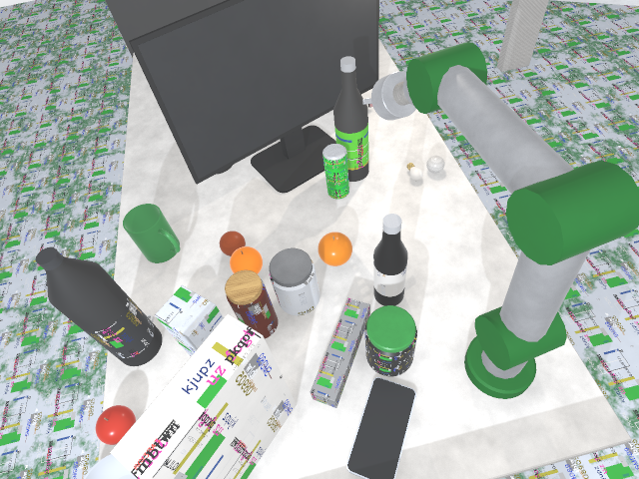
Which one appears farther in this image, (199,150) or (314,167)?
(314,167)

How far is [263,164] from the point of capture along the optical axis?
113.3 centimetres

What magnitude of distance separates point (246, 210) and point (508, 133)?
2.214ft

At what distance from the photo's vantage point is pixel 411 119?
119.5 cm

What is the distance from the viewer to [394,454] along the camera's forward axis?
0.689 m

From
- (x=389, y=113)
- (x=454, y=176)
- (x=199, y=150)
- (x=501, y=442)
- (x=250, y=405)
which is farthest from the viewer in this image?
(x=454, y=176)

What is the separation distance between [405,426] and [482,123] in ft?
1.601

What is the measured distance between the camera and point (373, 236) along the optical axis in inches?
38.03

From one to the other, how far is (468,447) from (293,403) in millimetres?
292

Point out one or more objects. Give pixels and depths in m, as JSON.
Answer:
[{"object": "bottle", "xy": [389, 263], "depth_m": 0.743}, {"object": "monitor", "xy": [259, 81], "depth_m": 0.920}, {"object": "phone", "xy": [381, 430], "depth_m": 0.713}, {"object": "ball", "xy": [231, 242], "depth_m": 0.930}]

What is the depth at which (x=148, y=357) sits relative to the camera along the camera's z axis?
2.727ft

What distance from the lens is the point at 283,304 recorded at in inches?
33.18

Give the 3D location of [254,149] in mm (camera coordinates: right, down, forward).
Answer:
(-155, -215, 1028)

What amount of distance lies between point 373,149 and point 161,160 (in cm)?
58.6

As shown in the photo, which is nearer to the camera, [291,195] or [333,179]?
[333,179]

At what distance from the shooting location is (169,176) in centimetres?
115.8

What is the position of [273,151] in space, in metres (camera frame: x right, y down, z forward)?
(-0.124, -0.237, 1.160)

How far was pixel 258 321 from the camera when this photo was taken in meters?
0.780
